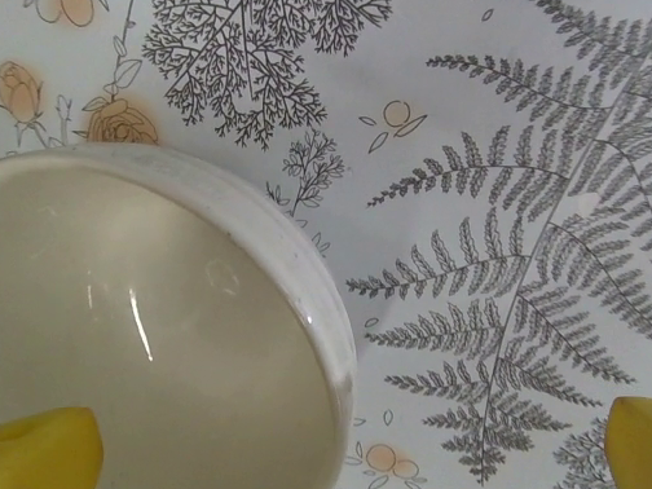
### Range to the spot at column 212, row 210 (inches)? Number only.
3.8

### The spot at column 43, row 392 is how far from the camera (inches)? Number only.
6.1

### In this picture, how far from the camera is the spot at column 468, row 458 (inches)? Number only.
7.0

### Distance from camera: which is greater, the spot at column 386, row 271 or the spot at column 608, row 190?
spot at column 386, row 271

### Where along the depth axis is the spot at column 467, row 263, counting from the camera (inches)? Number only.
6.0

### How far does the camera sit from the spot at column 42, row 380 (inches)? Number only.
6.1

